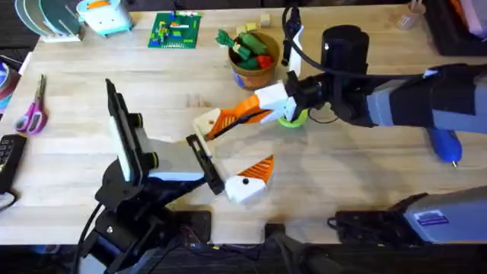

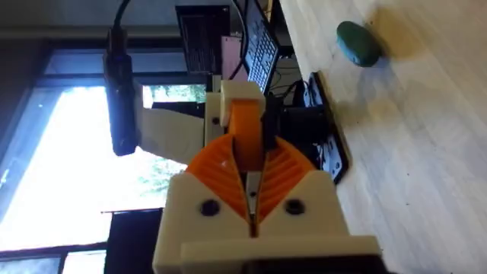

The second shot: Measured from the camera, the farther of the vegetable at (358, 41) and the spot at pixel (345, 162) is the spot at pixel (345, 162).
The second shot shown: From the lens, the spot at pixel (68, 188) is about 322 cm away.
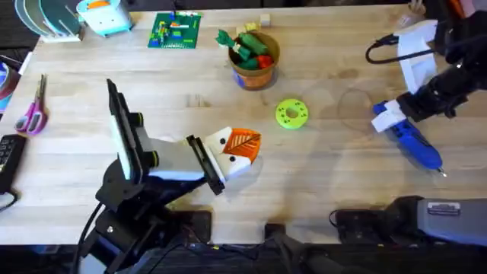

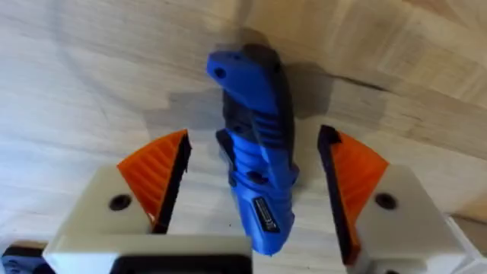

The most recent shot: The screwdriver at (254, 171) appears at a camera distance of 21 cm.
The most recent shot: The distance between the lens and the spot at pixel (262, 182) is 22 cm.
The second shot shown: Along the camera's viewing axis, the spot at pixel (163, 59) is 412 cm out.
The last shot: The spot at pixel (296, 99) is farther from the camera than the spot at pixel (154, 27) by 4 cm.
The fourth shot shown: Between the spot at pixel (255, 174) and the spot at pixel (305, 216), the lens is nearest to the spot at pixel (255, 174).
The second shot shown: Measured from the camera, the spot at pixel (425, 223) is 25 cm away.
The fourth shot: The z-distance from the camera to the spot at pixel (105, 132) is 23 cm.
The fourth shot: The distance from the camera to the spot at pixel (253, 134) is 19 cm.
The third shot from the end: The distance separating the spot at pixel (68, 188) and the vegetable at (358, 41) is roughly 372 cm.
